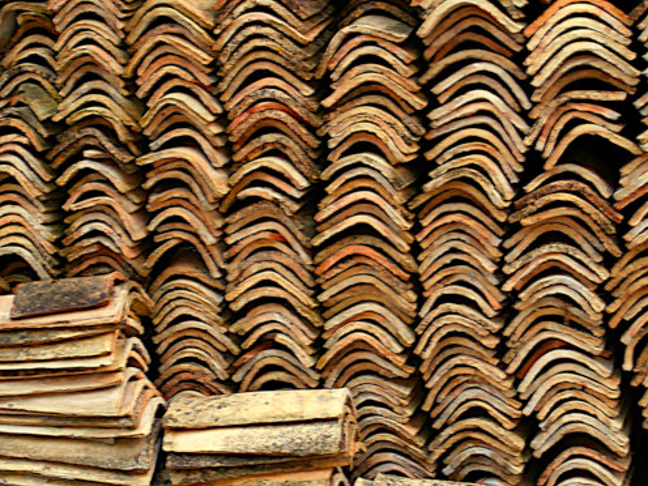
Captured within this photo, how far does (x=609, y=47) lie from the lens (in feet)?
13.6

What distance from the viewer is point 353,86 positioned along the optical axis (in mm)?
4570

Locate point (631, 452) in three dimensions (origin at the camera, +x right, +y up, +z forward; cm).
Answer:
(162, -110, 444)

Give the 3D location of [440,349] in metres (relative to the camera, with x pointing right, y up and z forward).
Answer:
(0.64, -0.59, 4.62)

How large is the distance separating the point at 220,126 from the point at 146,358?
4.65 feet

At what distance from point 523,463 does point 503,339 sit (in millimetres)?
663

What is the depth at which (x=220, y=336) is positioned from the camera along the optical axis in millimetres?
4903

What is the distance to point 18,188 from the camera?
17.2 feet

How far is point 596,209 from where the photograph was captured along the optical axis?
4.23 meters

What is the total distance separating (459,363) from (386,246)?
0.75m

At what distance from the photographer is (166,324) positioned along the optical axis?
500 centimetres

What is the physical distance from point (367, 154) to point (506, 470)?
1851 mm

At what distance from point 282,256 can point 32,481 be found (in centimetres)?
187

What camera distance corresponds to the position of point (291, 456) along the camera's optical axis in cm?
414

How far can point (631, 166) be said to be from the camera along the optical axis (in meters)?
4.21

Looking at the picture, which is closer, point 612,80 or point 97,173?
point 612,80

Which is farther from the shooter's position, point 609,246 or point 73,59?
point 73,59

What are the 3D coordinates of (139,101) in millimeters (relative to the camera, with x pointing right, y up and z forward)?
(-1148, 880, 5176)

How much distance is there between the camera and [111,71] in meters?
5.01

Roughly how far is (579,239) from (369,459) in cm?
169

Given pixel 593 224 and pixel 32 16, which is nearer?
pixel 593 224
